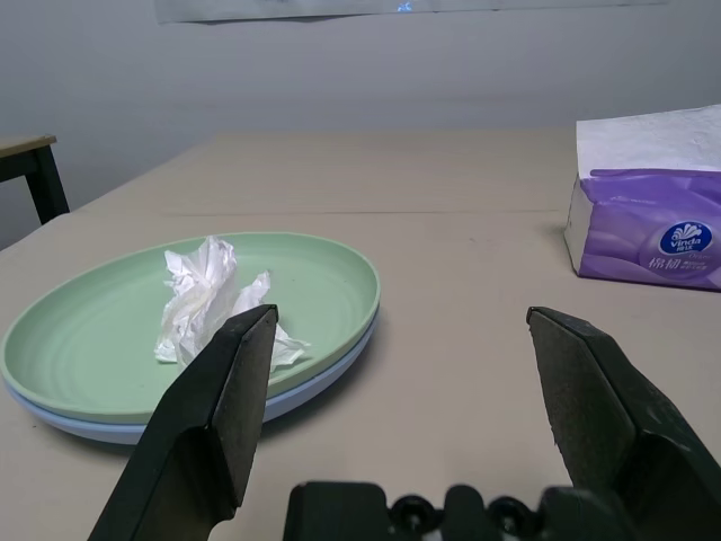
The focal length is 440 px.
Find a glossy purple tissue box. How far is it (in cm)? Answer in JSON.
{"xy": [644, 225], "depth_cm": 28.8}
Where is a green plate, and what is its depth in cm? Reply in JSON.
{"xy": [79, 357], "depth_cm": 22.1}
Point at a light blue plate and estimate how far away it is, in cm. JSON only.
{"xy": [126, 434], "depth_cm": 16.5}
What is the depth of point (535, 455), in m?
0.177
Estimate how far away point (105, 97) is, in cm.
132.3
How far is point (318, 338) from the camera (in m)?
0.228
